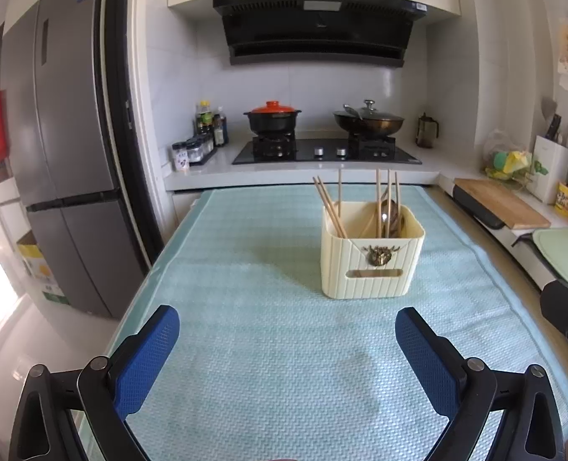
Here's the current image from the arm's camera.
<question>Can you tell me whether pixel (111, 346) or pixel (494, 257) is closer to the camera?</question>
<answer>Pixel (111, 346) is closer.</answer>
<question>How far is pixel (413, 124) from pixel (111, 346)? I need it in m.</question>
<answer>I'd say 1.622m.</answer>
<question>Which one is closer to the lens, pixel (202, 376) or pixel (143, 92), in this image?</question>
<answer>Looks like pixel (202, 376).</answer>
<question>quick q: pixel (413, 124) farther from cam than pixel (259, 251)?</question>
<answer>yes</answer>
<question>In this photo, does pixel (269, 93) lie less than 0.53m from the point the shot was taken from?</question>
<answer>no</answer>
<question>What's the distance between pixel (259, 251) and pixel (494, 257)? I need it in m.</question>
<answer>That's roughly 0.586m.</answer>
